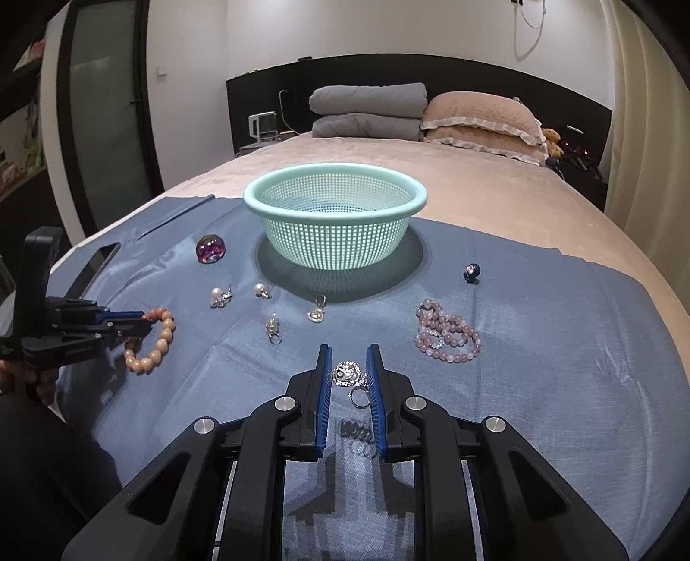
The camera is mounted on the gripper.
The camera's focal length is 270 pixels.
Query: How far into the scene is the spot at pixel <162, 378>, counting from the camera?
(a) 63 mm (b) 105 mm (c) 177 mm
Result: (c)
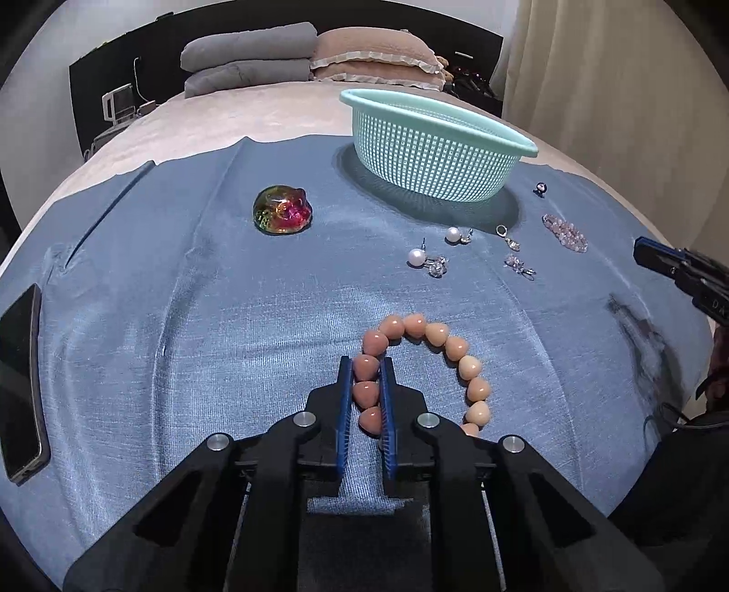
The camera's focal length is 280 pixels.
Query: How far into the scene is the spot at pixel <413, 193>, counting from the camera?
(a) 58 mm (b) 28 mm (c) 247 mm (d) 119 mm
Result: (c)
